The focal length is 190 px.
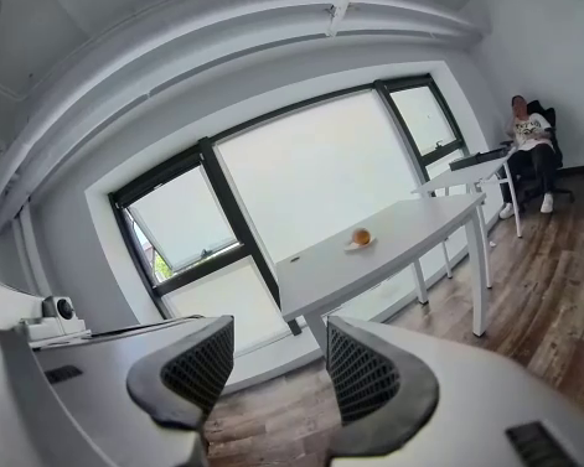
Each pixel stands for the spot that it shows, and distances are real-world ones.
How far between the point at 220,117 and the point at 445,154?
6.804 feet

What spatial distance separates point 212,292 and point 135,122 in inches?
48.11

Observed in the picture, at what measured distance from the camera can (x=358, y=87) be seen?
1.277 meters

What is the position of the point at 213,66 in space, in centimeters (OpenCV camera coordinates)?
(-35.1, -77.5, 63.7)

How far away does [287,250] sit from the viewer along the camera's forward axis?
1.366 m

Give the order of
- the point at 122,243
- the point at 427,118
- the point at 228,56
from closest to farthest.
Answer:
the point at 228,56 < the point at 122,243 < the point at 427,118

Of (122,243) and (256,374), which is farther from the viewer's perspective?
(256,374)

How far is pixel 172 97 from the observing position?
2.361ft

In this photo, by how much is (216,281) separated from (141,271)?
0.535 m

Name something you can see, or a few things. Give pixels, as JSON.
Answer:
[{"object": "seated person", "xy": [530, 135]}, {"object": "table", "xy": [412, 232]}]

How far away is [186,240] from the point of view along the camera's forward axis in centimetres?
121.1

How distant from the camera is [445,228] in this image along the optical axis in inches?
20.75

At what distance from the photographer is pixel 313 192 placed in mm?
1354

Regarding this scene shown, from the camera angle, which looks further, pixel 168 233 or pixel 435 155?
pixel 435 155

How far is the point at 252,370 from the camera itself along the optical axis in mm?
1225

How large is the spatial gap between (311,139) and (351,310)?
4.481 feet

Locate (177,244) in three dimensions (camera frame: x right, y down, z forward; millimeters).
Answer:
(-810, 88, 1199)

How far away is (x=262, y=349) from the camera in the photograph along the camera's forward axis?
1.397 metres
